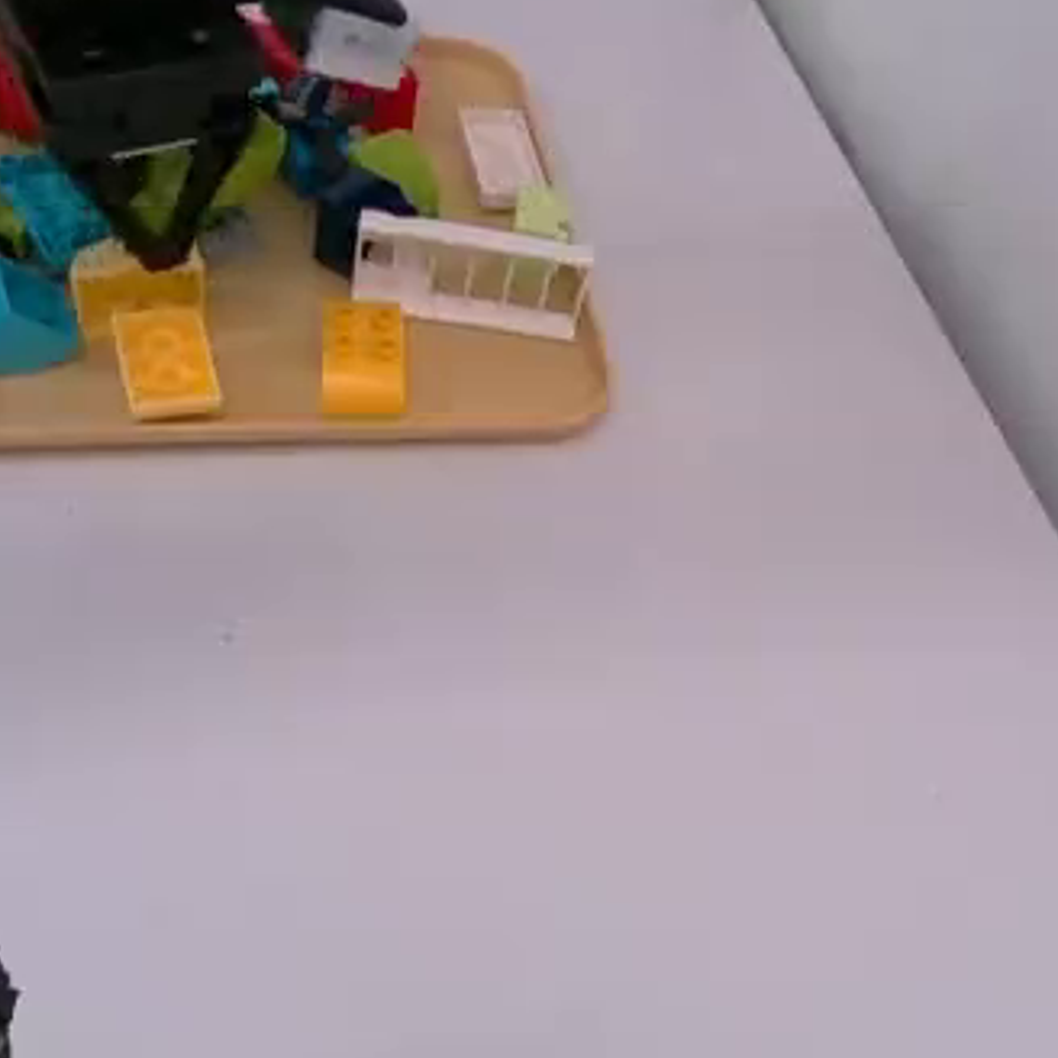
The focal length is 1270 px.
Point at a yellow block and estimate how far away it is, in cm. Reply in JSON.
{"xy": [359, 330], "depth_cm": 49.6}
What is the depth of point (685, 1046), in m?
0.38
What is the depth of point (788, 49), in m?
0.79
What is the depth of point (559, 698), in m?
0.44
